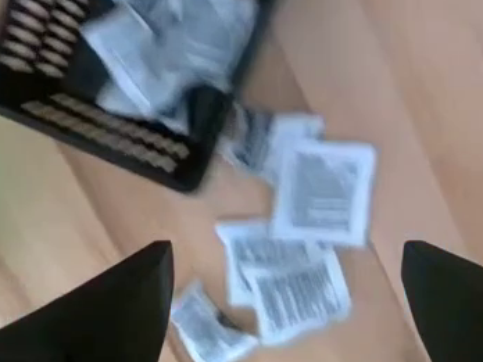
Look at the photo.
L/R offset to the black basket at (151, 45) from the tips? Left: 6.0 centimeters
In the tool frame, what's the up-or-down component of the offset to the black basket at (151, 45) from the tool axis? Up: 4.5 centimeters
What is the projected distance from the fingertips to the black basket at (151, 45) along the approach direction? 13.4 centimeters
